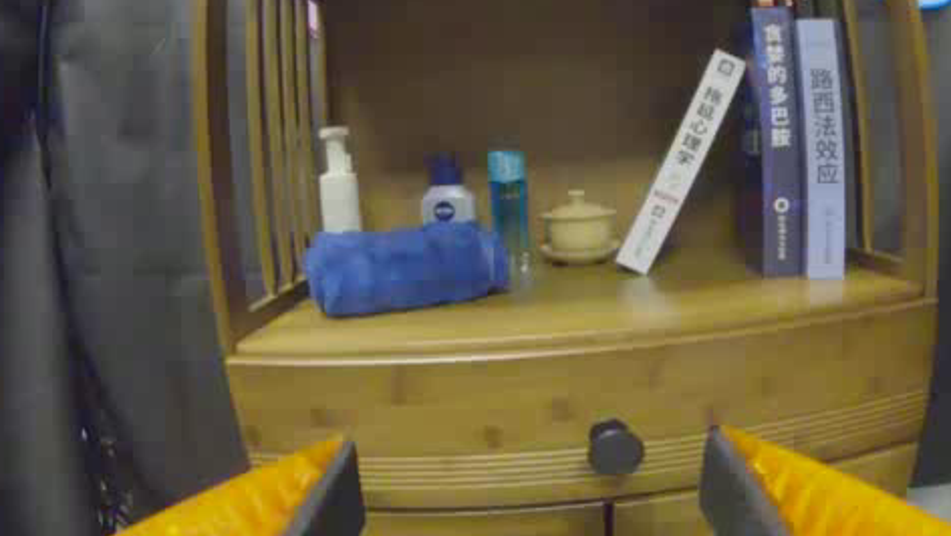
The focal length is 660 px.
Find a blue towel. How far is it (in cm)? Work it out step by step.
Position in the image: (426, 264)
Edges: (307, 276), (506, 260)
Size in the image = sqrt((506 - 307)^2 + (276 - 260)^2) = 200 px
Real size: about 17.4 cm
Depth = focal length * real size / size in the image = 660 * 17.4 / 200 = 57.4 cm
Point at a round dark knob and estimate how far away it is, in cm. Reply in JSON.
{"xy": [613, 442], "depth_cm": 40.4}
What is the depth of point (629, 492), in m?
0.45
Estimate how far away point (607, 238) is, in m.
0.71
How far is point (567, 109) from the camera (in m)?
0.80
